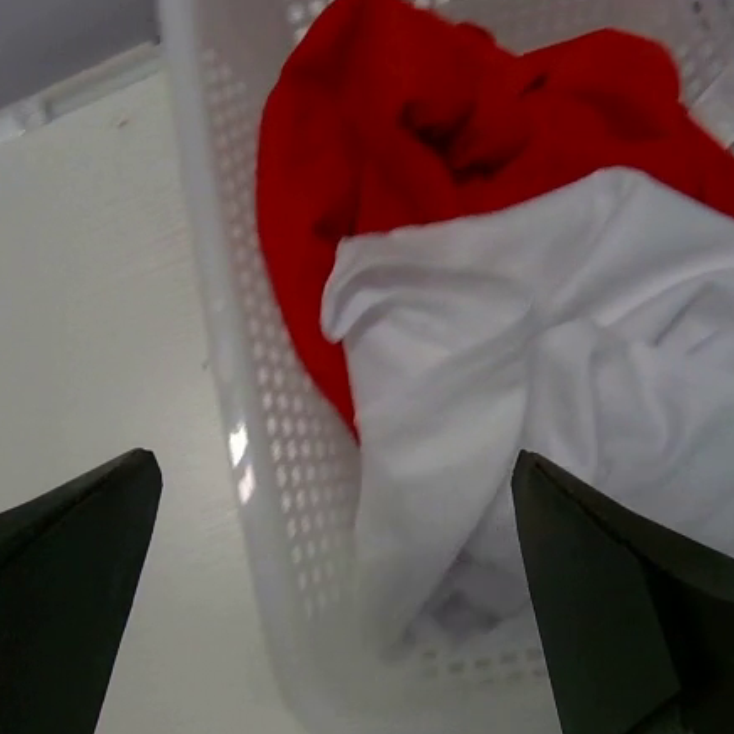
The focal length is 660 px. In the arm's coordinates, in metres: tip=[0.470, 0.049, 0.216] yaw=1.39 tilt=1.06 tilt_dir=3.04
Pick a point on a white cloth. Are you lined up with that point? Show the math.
White cloth: pixel (606, 327)
Where the gripper would land, going straight down: (385, 484)
Gap right in the image ≈ 0.088 m
Gap up in the image ≈ 0.061 m
Image right, in the arm's axes = (cos(yaw), sin(yaw)) = (cos(1.39), sin(1.39)) = (0.180, 0.984)
Image up, in the arm's axes = (-sin(yaw), cos(yaw)) = (-0.984, 0.180)
Move = gap right × image right + gap up × image up = 0.088 × (0.180, 0.984) + 0.061 × (-0.984, 0.180) = (-0.044, 0.098) m
Target = tip + move = (0.470, 0.049) + (-0.044, 0.098) = (0.426, 0.147) m
Distance to move = √((-0.044)² + 0.098²) = 0.107 m
Lined up (within 0.02 m)? 0.107 ≥ 0.02, so no
